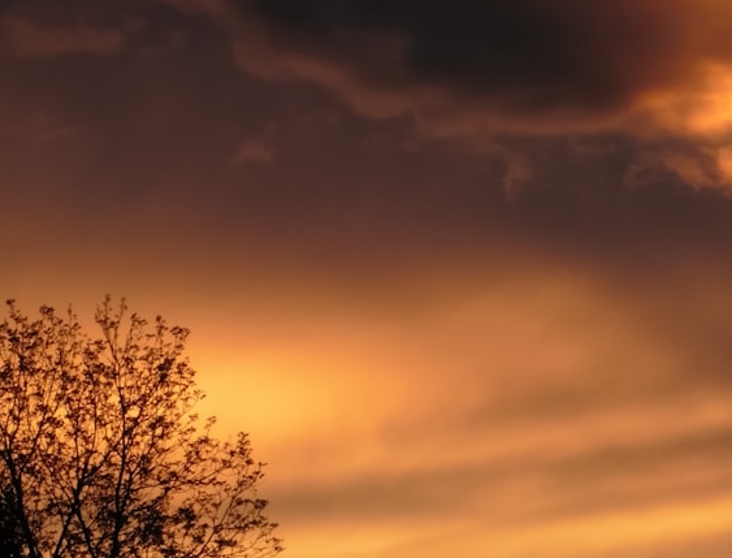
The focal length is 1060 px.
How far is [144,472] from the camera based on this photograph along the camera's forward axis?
126 ft

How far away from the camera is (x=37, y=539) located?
38.2 meters

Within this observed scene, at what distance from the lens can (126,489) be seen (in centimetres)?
3842

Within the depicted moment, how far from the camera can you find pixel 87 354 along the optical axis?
38.5 meters
